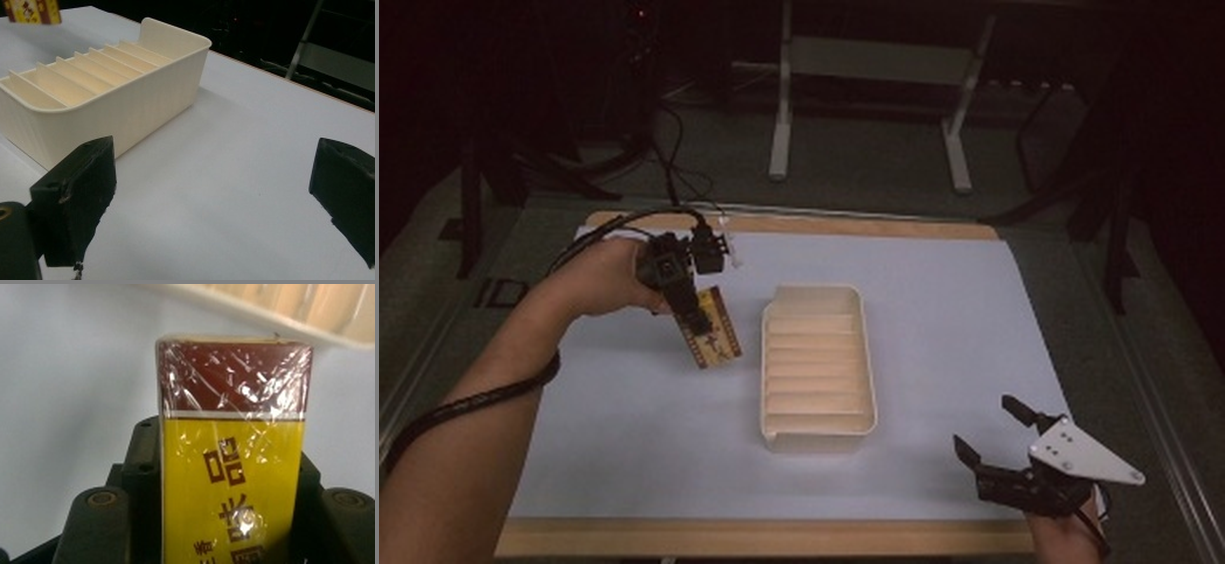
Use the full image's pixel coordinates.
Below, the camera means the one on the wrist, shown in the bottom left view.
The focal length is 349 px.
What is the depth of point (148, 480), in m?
0.082
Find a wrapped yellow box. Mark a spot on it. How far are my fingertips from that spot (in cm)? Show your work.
Where the fingertips would meet: pixel (203, 457), depth ≈ 11.4 cm
Wrapped yellow box: pixel (233, 489), depth ≈ 7.2 cm
Forward = object depth − fingertip depth = 7.2 − 11.4 = -4.2 cm
Right of the fingertips ≈ 0.3 cm
Down from the fingertips ≈ 0.4 cm
Total distance = √(forward² + right² + down²) = √((-4.2)² + 0.3² + 0.4²) = 4.2 cm
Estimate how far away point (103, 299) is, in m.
0.242
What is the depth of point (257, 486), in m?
0.072
